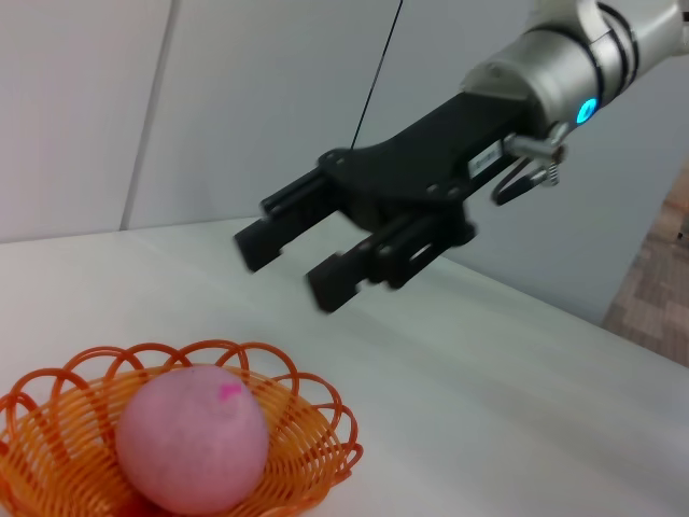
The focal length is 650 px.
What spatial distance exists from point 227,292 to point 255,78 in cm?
22.9

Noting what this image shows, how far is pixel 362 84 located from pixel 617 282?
391mm

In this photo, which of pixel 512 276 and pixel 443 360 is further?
pixel 512 276

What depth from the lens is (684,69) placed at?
72.4 centimetres

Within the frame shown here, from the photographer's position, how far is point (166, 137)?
0.566m

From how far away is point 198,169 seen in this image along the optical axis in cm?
62.0

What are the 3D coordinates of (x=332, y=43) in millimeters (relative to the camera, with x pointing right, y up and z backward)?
(-5, 238, -720)

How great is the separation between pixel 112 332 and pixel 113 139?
7.10 inches

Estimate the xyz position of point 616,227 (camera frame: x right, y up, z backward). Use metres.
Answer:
(0.328, 0.040, -0.778)

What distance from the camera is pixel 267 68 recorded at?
2.109 feet

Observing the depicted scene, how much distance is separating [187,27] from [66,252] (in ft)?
0.667

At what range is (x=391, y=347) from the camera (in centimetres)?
52.4

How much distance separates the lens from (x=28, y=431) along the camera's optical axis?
0.260 metres

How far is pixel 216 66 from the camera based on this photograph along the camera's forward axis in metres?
0.580

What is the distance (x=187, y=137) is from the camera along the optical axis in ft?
1.929

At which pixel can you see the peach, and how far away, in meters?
[192,437], 0.265 meters

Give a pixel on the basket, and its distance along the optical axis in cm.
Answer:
[313, 442], 32.6 cm

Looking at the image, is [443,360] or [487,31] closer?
[443,360]

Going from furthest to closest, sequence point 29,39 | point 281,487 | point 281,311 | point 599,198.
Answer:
point 599,198 → point 281,311 → point 29,39 → point 281,487
